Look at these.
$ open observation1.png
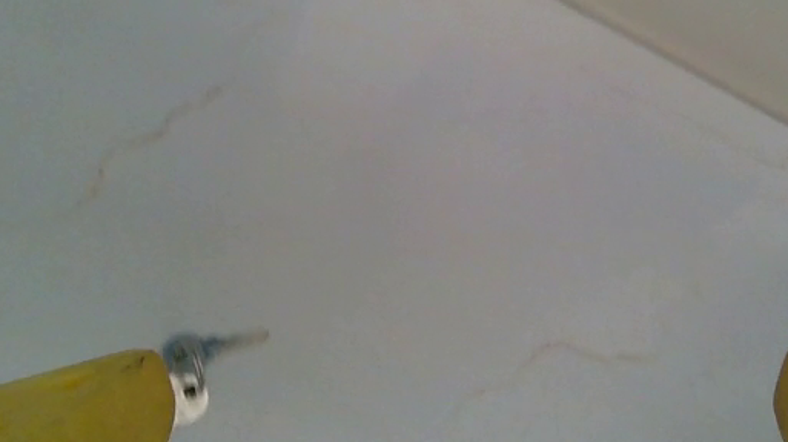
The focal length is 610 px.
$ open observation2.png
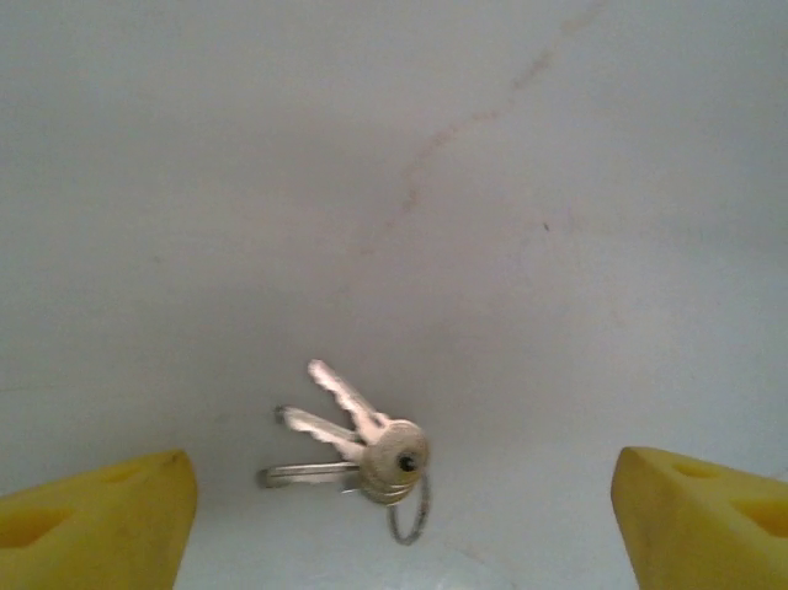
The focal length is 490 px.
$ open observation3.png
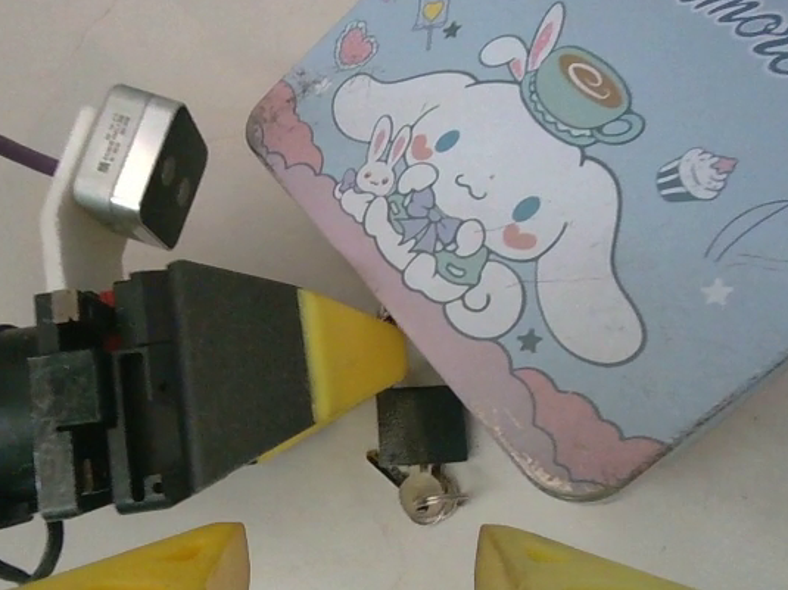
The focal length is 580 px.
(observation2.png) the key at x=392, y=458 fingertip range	3.2cm
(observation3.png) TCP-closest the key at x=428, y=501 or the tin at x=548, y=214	the tin
